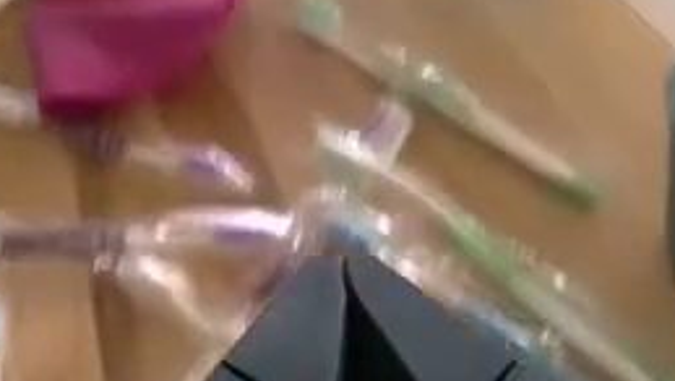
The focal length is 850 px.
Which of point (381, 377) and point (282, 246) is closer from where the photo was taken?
point (381, 377)

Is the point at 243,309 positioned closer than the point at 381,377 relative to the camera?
No

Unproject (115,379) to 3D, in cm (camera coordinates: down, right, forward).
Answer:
(7.0, -8.3, 31.4)

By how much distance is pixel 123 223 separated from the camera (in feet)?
1.171

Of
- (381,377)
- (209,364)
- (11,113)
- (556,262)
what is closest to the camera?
(381,377)

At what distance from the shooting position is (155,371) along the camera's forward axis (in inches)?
12.38

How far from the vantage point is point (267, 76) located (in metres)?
0.420

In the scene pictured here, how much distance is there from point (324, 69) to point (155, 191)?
10.6 cm

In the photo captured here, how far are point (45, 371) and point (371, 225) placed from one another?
13.7 cm

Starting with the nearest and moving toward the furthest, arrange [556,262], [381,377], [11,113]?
[381,377] → [556,262] → [11,113]

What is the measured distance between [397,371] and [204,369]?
0.803ft

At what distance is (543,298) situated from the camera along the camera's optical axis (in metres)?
0.321

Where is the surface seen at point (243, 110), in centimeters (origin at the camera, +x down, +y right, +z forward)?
(-3.9, -4.6, 40.5)

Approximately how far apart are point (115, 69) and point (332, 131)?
0.354 feet

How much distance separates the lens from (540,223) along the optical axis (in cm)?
35.1

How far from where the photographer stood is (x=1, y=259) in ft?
1.140

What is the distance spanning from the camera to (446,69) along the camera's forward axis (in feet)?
1.358

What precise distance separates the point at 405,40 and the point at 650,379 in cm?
20.4

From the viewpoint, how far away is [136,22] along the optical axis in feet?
1.361

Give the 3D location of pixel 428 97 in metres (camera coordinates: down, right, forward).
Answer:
(-0.043, 0.041, 0.395)

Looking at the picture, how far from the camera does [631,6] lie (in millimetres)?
432

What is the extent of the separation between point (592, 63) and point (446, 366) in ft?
1.182
